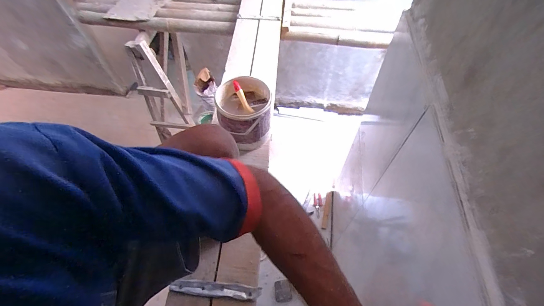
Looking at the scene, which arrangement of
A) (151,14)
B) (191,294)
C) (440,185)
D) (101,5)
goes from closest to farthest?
1. (191,294)
2. (440,185)
3. (151,14)
4. (101,5)

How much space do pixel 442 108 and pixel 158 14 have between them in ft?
6.10

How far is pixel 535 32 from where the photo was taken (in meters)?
0.28

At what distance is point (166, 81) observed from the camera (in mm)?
1813

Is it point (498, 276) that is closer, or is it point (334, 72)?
point (498, 276)

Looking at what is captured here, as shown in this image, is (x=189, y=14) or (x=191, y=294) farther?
(x=189, y=14)

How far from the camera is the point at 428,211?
1.36m

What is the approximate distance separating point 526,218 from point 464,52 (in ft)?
0.94

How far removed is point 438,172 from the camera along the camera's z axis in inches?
52.50

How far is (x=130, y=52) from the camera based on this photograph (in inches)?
66.51

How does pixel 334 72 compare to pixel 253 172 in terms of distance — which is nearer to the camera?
pixel 253 172

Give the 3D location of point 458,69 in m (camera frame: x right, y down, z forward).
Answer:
(0.325, -0.146, 0.422)

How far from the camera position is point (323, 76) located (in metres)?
2.67

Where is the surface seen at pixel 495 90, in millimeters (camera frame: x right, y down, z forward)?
(307, -86, 333)

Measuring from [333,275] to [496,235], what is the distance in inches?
8.64

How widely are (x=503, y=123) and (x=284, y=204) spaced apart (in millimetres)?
302

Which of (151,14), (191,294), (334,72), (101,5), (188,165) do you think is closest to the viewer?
(188,165)

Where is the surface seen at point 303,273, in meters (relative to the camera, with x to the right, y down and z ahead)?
(0.035, 0.132, 0.265)

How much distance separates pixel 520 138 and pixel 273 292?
1.30 m

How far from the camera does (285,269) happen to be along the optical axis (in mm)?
274

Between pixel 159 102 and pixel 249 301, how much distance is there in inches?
87.75

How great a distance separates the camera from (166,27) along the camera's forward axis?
1635mm

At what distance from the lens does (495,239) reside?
0.30 meters
